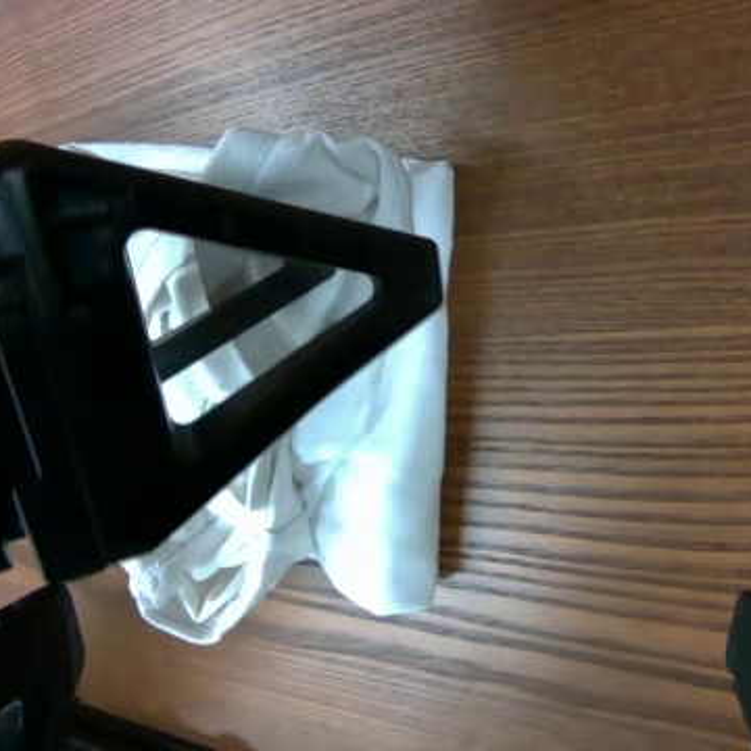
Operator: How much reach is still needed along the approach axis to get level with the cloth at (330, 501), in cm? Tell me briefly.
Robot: Still 14.2 cm.
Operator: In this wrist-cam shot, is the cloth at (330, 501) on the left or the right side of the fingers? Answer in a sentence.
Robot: The answer is left.
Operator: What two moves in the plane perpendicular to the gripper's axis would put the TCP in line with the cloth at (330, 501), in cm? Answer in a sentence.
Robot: Go 3.4 cm left and 8.0 cm down.
